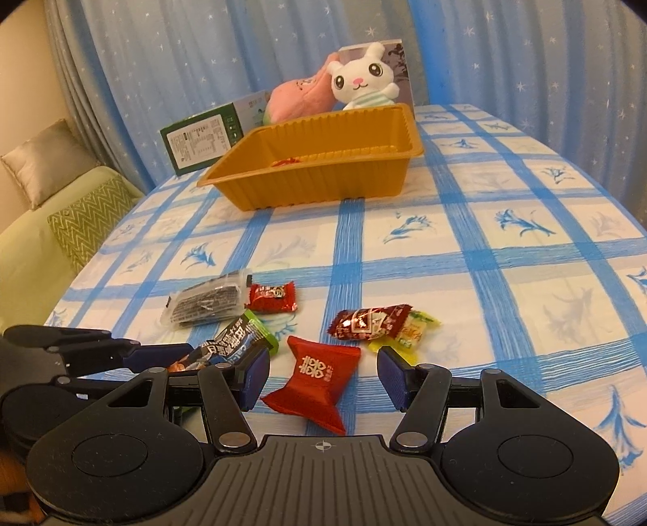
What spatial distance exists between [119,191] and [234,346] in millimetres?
1298

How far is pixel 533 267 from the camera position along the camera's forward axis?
208mm

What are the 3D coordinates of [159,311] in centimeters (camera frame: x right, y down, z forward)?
(-16.7, 3.2, 27.8)

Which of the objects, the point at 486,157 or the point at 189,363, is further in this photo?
the point at 486,157

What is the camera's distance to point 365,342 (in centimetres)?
19.9

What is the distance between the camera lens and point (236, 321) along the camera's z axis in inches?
8.40

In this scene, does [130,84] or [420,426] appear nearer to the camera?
[420,426]

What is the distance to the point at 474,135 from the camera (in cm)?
44.3

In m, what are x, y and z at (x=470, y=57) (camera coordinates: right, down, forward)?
(0.392, -0.590, 0.570)

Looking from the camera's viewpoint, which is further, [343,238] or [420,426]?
[343,238]

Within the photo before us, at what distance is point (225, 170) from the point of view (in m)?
0.389

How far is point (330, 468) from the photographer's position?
0.049 metres

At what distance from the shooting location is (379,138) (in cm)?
44.3

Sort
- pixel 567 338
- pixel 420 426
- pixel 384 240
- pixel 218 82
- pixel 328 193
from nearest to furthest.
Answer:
pixel 420 426 < pixel 567 338 < pixel 384 240 < pixel 328 193 < pixel 218 82

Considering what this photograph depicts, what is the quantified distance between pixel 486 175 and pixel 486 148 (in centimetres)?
10.2

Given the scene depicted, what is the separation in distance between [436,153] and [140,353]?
443 mm

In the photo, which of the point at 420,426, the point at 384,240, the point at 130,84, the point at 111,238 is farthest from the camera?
the point at 130,84

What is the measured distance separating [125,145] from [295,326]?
148.9 centimetres

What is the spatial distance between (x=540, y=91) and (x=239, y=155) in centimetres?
76.9

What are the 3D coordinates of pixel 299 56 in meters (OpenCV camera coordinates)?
(-0.069, -0.666, 0.725)

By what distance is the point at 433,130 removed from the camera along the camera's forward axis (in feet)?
1.617

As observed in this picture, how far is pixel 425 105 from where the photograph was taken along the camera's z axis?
0.685 metres

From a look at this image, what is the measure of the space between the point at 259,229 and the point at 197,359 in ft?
0.649
